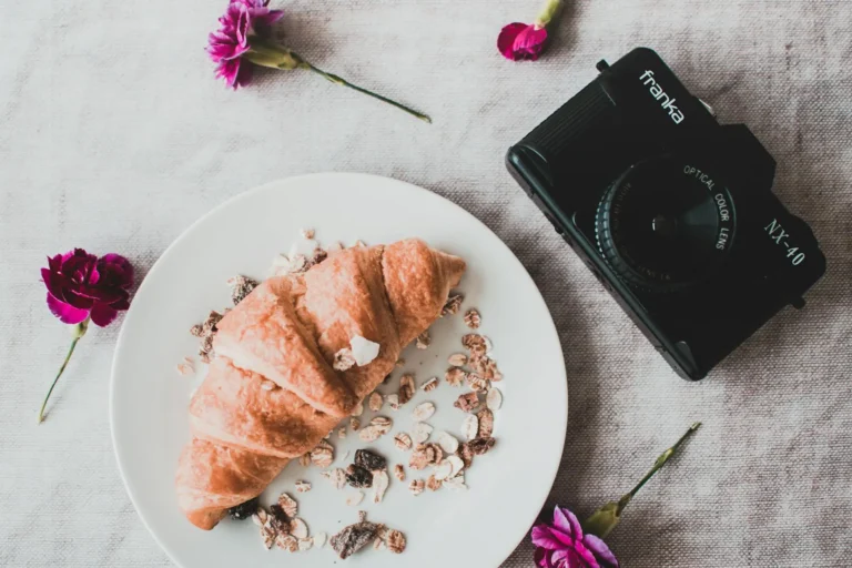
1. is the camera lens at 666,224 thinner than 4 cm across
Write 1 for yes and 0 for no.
0
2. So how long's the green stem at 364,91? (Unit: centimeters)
That's around 6.9 cm.
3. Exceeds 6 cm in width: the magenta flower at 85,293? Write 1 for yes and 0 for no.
0
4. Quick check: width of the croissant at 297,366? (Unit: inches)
It's about 2.7 in across.
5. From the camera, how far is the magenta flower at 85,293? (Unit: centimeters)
Maybe 53.5 cm.
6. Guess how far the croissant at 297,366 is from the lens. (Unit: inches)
Depth: 19.1 in.
